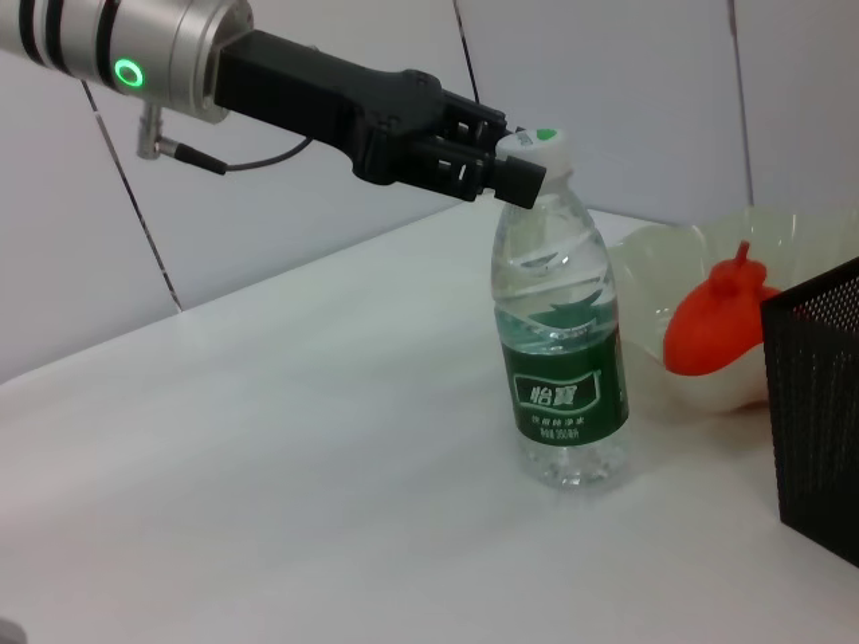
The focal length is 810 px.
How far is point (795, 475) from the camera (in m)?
0.35
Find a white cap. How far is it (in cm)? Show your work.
Location: (544, 148)
Opposite edges: (497, 154), (571, 154)
Span in pixels = 571 − 497 = 74 px
Real span ≈ 3.4 cm
Depth = focal length × real span / span in pixels = 810 × 3.4 / 74 = 37.2 cm
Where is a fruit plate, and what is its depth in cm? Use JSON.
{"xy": [661, 262], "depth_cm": 57.6}
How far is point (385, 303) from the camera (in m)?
0.74
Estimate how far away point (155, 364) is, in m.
0.75
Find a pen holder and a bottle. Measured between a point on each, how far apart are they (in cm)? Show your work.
Pen holder: pixel (807, 456), depth ≈ 33.7 cm
Bottle: pixel (553, 281), depth ≈ 38.3 cm
Gap in the image plane ≈ 12.3 cm
Depth gap = 38.3 − 33.7 = 4.6 cm
Total distance = √(gap in the image plane² + depth gap²) = √(12.3² + 4.6²) = 13.1 cm
